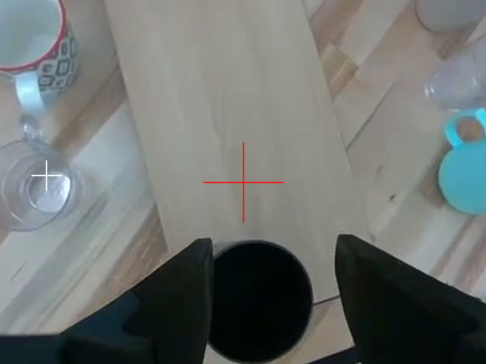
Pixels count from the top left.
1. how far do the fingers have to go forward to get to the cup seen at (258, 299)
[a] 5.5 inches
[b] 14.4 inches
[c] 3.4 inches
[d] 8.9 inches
[a] 5.5 inches
